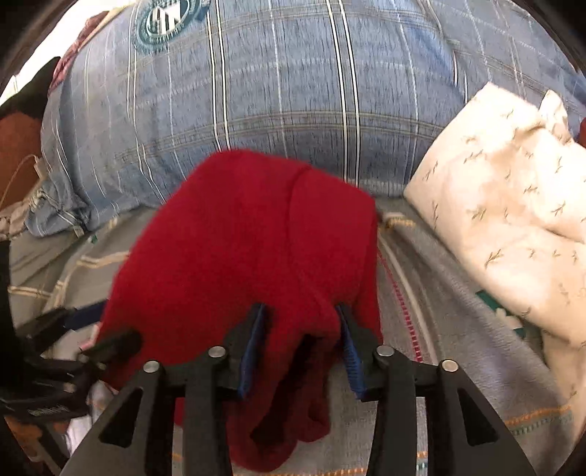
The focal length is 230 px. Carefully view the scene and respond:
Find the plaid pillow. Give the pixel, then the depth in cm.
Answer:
(293,92), 20.0 cm

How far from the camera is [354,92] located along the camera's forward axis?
0.619 feet

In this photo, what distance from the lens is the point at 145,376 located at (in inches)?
2.14

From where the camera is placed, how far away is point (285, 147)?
9.23 inches

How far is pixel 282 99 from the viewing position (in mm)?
206

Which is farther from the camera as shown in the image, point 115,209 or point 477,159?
point 115,209

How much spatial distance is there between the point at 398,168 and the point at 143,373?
0.897 ft

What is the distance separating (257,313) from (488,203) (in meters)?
0.19

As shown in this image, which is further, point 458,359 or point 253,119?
point 253,119

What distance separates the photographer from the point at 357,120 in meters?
0.20

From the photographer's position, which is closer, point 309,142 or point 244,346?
point 244,346

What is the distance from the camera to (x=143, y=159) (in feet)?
0.84

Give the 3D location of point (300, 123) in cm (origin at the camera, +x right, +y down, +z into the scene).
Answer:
(0.4, -13.3, 21.7)

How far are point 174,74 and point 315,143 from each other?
217 mm

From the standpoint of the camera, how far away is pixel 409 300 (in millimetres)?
161

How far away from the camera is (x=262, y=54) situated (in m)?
0.18

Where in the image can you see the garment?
(238, 256)

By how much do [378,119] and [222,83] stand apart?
183 millimetres

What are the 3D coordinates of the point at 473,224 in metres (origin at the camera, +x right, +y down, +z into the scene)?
(0.143, -0.018, 0.140)
